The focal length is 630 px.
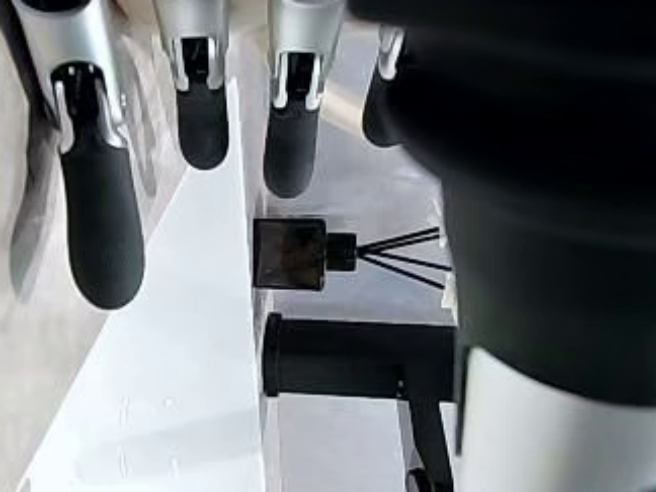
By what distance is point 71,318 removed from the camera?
0.129m

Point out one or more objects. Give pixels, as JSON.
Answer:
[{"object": "sink", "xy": [185, 458]}]

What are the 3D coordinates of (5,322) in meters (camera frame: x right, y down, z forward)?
(-0.060, 0.014, 0.112)

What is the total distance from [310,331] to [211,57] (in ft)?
1.160

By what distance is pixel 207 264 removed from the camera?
36.5cm

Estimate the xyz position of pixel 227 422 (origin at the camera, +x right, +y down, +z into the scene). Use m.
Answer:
(-0.072, 0.125, 0.437)

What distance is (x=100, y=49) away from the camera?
0.113m

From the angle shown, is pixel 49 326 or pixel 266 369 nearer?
pixel 49 326

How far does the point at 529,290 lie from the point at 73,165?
3.35 inches

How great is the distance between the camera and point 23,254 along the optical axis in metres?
0.114

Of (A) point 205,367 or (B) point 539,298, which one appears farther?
(A) point 205,367

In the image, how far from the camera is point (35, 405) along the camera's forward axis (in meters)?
0.125

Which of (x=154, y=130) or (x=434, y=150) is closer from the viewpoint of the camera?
(x=434, y=150)

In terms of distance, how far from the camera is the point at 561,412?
82mm

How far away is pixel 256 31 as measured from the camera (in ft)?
0.544

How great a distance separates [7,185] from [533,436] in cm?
9.4

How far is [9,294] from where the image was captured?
113 millimetres

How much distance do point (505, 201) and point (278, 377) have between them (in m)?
0.419
